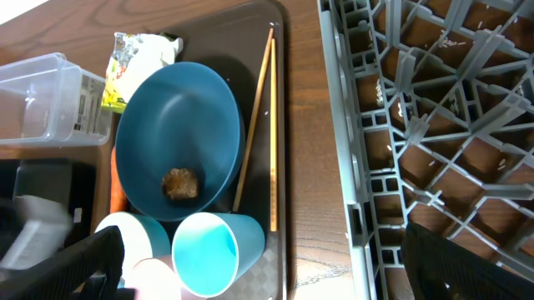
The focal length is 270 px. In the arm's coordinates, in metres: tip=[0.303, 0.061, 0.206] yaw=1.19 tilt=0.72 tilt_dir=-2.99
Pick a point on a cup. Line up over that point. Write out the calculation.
Cup: at (219, 238)
Where the gripper would land: (348, 213)
Gap right in the image ~ -0.144 m
Gap up in the image ~ -0.032 m
Image right, in the arm's axes = (cos(yaw), sin(yaw)) = (cos(1.19), sin(1.19)) = (0.372, 0.928)
Image up, in the arm's axes = (-sin(yaw), cos(yaw)) = (-0.928, 0.372)
Move = gap right * image right + gap up * image up = -0.144 * (0.372, 0.928) + (-0.032) * (-0.928, 0.372) = (-0.024, -0.146) m
Goal = tip + move = (0.303, 0.061) + (-0.024, -0.146) = (0.279, -0.085) m
Length of the move = sqrt((-0.024)**2 + (-0.146)**2) = 0.148 m
Lined up to begin with (within 0.02 m)? 0.148 >= 0.02, so no
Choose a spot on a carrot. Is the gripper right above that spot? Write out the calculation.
Carrot: at (118, 204)
Where the gripper would land: (348, 213)
Gap right in the image ~ -0.330 m
Gap up in the image ~ 0.005 m
Image right, in the arm's axes = (cos(yaw), sin(yaw)) = (cos(1.19), sin(1.19)) = (0.372, 0.928)
Image up, in the arm's axes = (-sin(yaw), cos(yaw)) = (-0.928, 0.372)
Move = gap right * image right + gap up * image up = -0.330 * (0.372, 0.928) + 0.005 * (-0.928, 0.372) = (-0.127, -0.304) m
Goal = tip + move = (0.303, 0.061) + (-0.127, -0.304) = (0.176, -0.243) m
Length of the move = sqrt((-0.127)**2 + (-0.304)**2) = 0.329 m
Lined up (within 0.02 m)? 0.329 >= 0.02, so no
